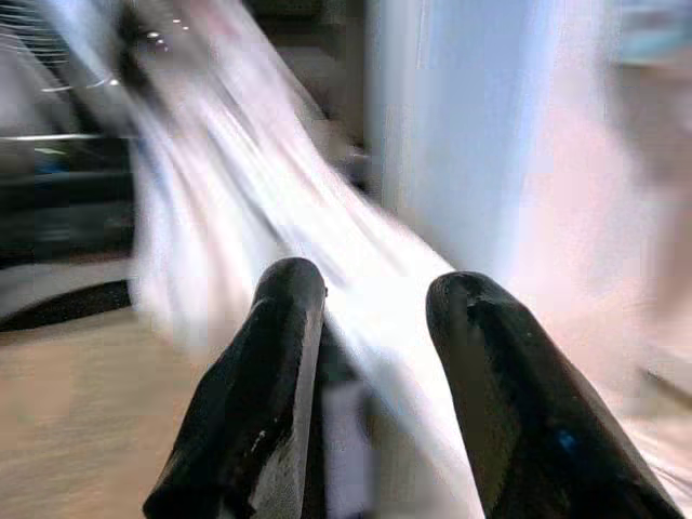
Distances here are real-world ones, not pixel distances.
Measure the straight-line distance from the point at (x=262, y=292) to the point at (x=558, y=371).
5.2 cm
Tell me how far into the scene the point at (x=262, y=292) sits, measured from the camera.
8.3 cm
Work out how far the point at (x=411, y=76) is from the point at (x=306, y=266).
37.4 cm
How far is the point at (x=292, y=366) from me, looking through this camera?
6.4 cm
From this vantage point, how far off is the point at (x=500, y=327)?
7.1 cm
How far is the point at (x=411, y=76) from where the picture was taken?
42.0 cm
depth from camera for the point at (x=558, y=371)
6.2 cm
